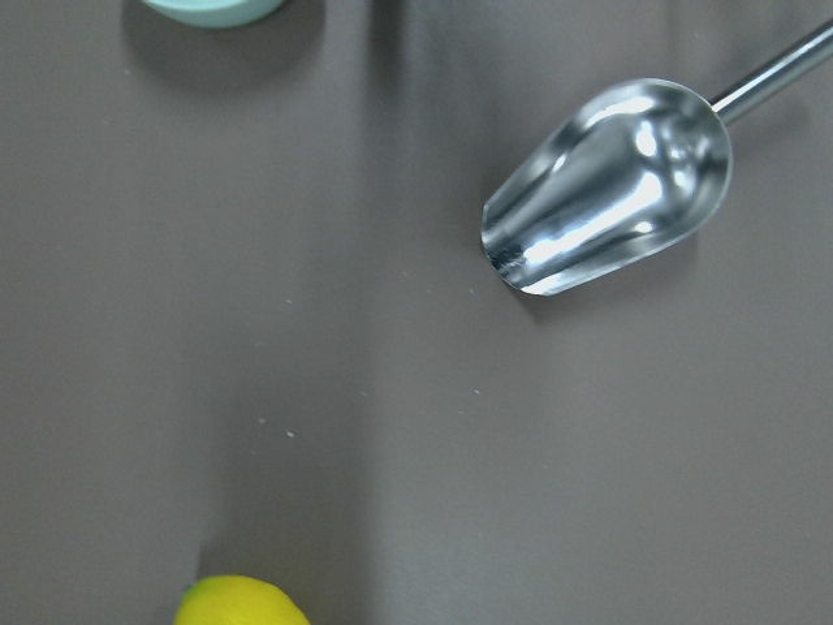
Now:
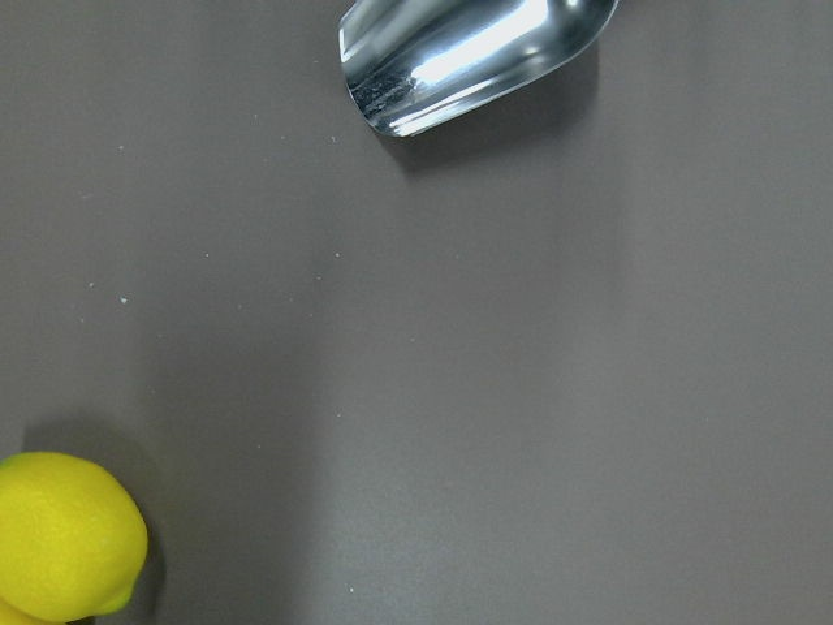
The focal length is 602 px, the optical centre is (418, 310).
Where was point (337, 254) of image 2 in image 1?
[477, 392]
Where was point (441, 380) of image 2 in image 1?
[571, 503]
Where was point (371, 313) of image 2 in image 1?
[507, 443]
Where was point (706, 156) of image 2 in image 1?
[790, 304]
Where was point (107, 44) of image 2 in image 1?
[277, 214]
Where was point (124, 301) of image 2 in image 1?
[291, 435]
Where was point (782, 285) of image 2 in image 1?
out of view
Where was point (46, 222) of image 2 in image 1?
[223, 365]
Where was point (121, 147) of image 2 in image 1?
[289, 301]
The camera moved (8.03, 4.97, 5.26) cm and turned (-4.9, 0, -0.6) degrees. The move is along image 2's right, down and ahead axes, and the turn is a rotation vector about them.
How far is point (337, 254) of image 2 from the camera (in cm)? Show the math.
Match in image 1: (477, 392)
Lens distortion: small
With the camera's turn undone = (477, 392) rotated by (4.9, 0, 0.6) degrees = (476, 341)
Parallax in x = 476 - 337 = 139 px
Pixels from centre = 476 - 418 = 58 px
Depth = (focal length · move right - pixels from centre · move ahead) / parallax = (602 · 8.03 - 58 · 5.26) / 139 = (4834.06 - 305.08) / 139 = 4528.98 / 139 = 32.6 cm
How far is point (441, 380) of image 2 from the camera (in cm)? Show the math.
Match in image 1: (571, 503)
Lens distortion: small
With the camera's turn undone = (571, 503) rotated by (4.9, 0, 0.6) degrees = (566, 449)
Parallax in x = 566 - 441 = 125 px
Pixels from centre = 566 - 418 = 148 px
Depth = (focal length · move right - pixels from centre · move ahead) / parallax = (602 · 8.03 - 148 · 5.26) / 125 = (4834.06 - 778.48) / 125 = 4055.58 / 125 = 32.4 cm
